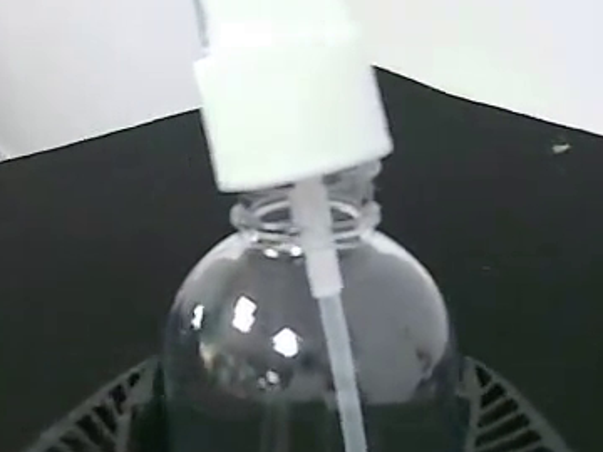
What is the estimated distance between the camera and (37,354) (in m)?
0.212

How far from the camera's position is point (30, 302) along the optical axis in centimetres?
23.3

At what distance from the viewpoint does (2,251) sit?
0.258m

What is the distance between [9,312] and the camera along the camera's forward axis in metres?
0.229
